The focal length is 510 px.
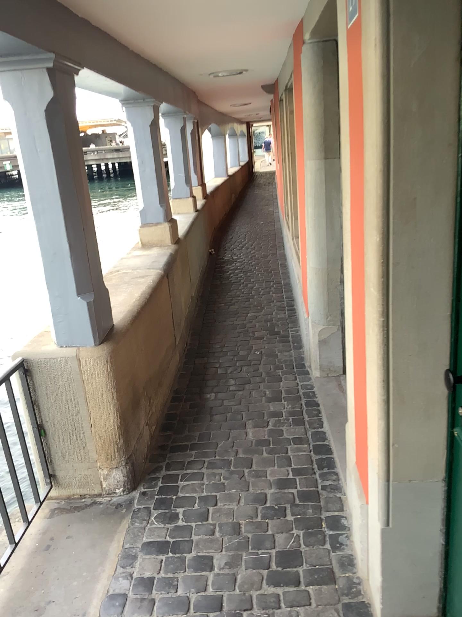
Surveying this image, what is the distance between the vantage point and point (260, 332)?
13.7ft

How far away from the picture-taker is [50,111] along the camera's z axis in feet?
6.34

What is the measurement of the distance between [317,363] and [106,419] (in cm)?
142

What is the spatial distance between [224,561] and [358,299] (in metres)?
1.13

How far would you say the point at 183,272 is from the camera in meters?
4.21

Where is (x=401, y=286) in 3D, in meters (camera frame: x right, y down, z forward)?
(0.44, -0.04, 1.30)

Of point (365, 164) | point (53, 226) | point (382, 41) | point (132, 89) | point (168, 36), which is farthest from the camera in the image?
point (132, 89)

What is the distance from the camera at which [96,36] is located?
91.7 inches

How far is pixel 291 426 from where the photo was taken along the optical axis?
2824mm

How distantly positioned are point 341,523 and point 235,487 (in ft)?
1.71

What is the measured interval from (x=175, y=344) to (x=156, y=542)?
5.76 ft

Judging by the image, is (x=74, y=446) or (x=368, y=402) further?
(x=74, y=446)

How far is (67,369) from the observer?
2.23 m

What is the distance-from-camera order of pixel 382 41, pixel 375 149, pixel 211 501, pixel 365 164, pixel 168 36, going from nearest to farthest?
pixel 382 41 → pixel 375 149 → pixel 365 164 → pixel 211 501 → pixel 168 36

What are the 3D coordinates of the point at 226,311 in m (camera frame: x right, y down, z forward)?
(-0.03, 0.09, 4.76)

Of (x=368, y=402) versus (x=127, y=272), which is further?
(x=127, y=272)

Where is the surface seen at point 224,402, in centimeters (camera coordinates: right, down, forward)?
(-4, 62, 316)

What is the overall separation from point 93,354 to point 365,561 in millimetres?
1331

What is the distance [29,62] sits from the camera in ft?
6.04

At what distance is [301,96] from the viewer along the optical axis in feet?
9.51

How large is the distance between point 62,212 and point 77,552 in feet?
4.55

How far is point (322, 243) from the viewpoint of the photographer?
301 centimetres

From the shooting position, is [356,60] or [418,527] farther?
[418,527]
